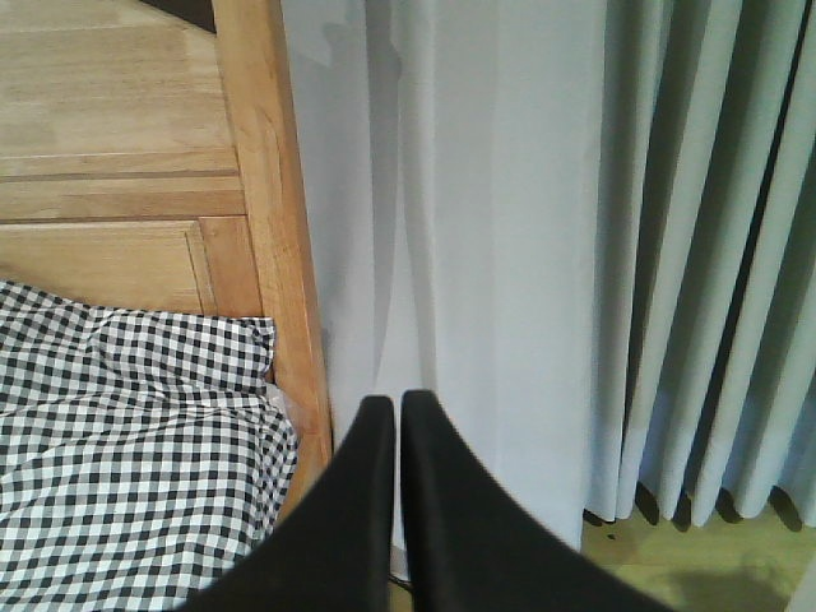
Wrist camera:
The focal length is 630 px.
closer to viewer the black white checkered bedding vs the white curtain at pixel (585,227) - the black white checkered bedding
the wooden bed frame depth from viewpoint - 76.9 centimeters
